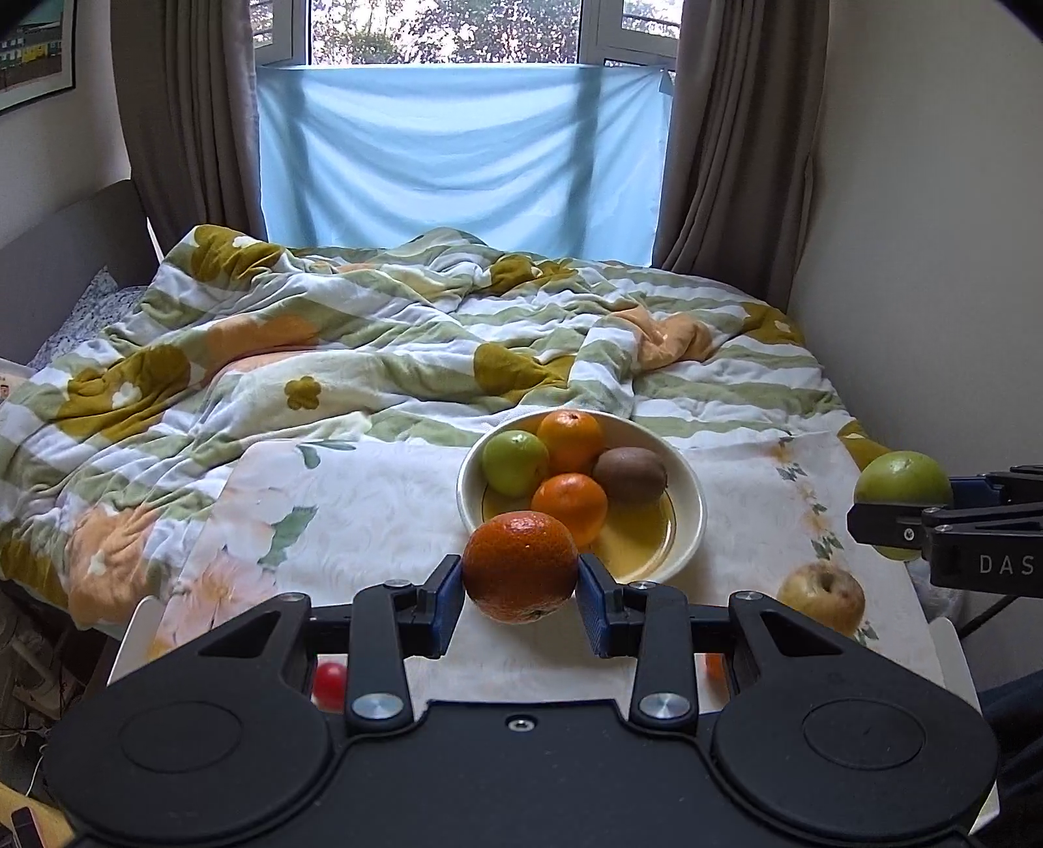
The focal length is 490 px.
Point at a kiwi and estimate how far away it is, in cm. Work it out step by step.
Location: (630, 475)
Edges: (629, 504), (630, 447)
Size in pixels = √((630 - 629)² + (504 - 447)²) = 57 px
Actual size ≈ 4.6 cm
Distance = focal length × actual size / size in pixels = 490 × 4.6 / 57 = 39.5 cm
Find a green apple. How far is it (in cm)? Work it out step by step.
Location: (514, 462)
Edges: (514, 430), (514, 499)
Size in pixels = 499 - 430 = 69 px
Actual size ≈ 5.4 cm
Distance = focal length × actual size / size in pixels = 490 × 5.4 / 69 = 38.3 cm
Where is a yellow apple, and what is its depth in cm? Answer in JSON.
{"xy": [823, 595], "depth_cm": 27.5}
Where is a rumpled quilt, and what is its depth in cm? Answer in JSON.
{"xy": [326, 353], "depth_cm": 78.1}
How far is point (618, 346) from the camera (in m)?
0.838
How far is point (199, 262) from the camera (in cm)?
87.2
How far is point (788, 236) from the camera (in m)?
1.158
